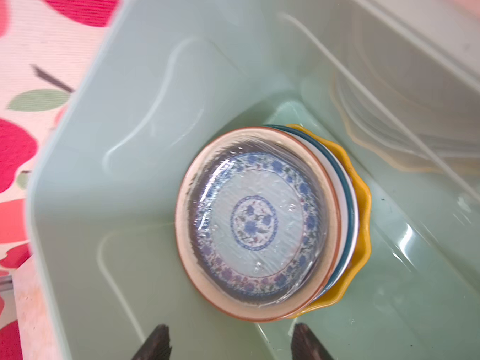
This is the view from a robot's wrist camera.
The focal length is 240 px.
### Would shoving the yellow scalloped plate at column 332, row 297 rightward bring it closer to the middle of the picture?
no

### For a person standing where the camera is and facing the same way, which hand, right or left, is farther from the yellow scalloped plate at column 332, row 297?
left

